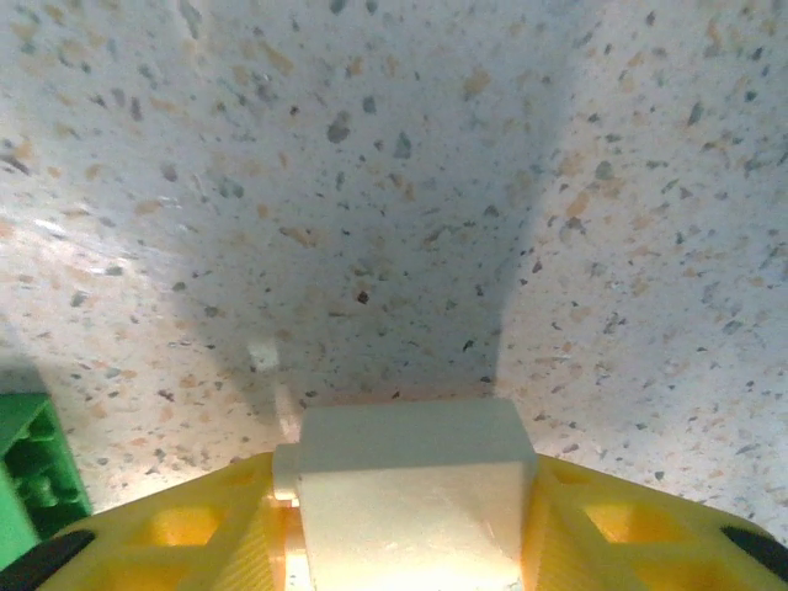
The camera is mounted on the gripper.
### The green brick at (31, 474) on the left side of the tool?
yes

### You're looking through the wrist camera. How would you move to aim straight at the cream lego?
right 0.0 centimeters and up 1.3 centimeters

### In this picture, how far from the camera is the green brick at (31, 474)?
8.2 centimeters

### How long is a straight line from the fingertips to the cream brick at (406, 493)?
1.4 centimeters

